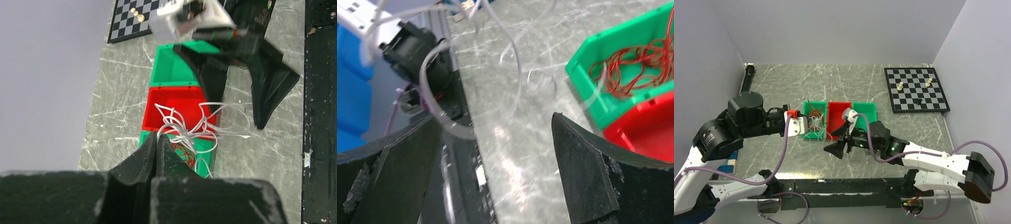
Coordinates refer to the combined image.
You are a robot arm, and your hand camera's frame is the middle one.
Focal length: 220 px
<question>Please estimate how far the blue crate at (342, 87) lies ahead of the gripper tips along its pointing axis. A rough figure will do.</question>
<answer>About 8 inches</answer>
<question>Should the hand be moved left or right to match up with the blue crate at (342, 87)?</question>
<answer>Left</answer>
